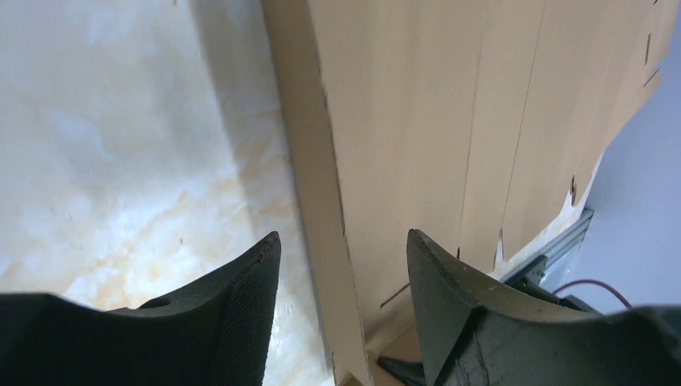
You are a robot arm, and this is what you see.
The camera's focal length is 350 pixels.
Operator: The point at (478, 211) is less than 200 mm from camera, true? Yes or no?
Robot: no
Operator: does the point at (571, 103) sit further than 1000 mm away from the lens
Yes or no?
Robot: no
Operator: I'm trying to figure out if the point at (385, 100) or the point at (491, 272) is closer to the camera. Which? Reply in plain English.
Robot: Looks like the point at (385, 100).
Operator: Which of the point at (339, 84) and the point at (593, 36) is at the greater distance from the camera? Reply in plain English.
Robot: The point at (593, 36) is deeper.
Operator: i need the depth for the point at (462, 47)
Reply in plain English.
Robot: The camera is 266 mm from the point at (462, 47).
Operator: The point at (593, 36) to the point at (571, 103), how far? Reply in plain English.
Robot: It's about 71 mm.
